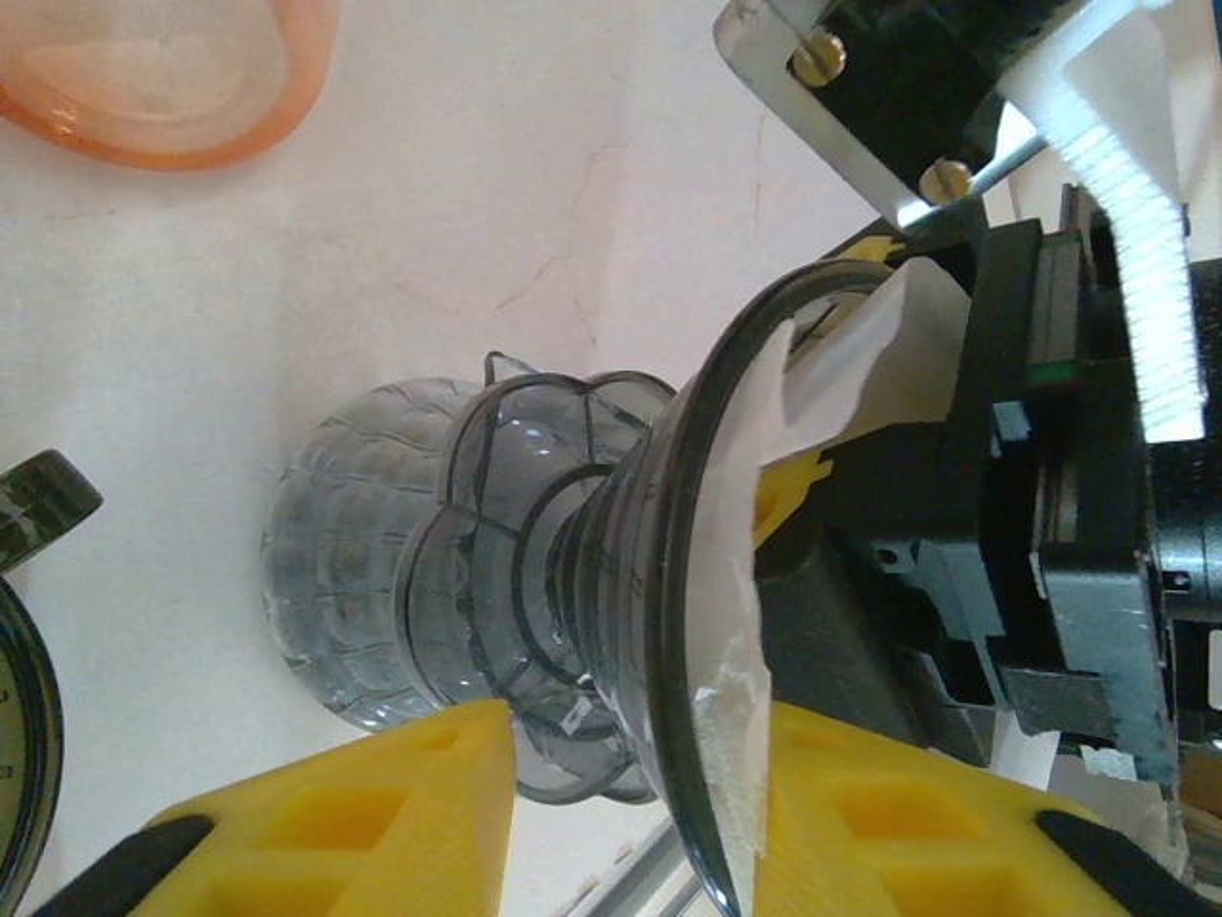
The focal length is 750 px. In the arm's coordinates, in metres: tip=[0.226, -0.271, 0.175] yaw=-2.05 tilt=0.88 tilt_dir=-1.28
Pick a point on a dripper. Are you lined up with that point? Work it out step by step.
Dripper: pixel (636, 554)
Spot straight below the gripper: (624, 737)
Offset right in the picture ≈ 0.000 m
Offset up in the picture ≈ 0.022 m
Picture right, in the arm's axes = (cos(yaw), sin(yaw)) = (cos(-2.05), sin(-2.05)) = (-0.461, -0.887)
Picture up, in the arm's axes = (-sin(yaw), cos(yaw)) = (0.887, -0.461)
Move = offset right · picture right + offset up · picture up = 0.000 · (-0.461, -0.887) + 0.022 · (0.887, -0.461) = (0.020, -0.010) m
Target = tip + move = (0.226, -0.271) + (0.020, -0.010) = (0.246, -0.281) m
Distance to move = √(0.020² + (-0.010)²) = 0.022 m
Lined up (within 0.02 m)? 0.022 ≥ 0.02, so no
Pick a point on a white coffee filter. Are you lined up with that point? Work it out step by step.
White coffee filter: pixel (736, 497)
Spot straight below the gripper: (624, 737)
Offset right in the picture ≈ 0.001 m
Offset up in the picture ≈ 0.029 m
Picture right, in the arm's axes = (cos(yaw), sin(yaw)) = (cos(-2.05), sin(-2.05)) = (-0.461, -0.887)
Picture up, in the arm's axes = (-sin(yaw), cos(yaw)) = (0.887, -0.461)
Move = offset right · picture right + offset up · picture up = 0.001 · (-0.461, -0.887) + 0.029 · (0.887, -0.461) = (0.025, -0.014) m
Target = tip + move = (0.226, -0.271) + (0.025, -0.014) = (0.251, -0.285) m
Distance to move = √(0.025² + (-0.014)²) = 0.029 m
Lined up (within 0.02 m)? 0.029 ≥ 0.02, so no
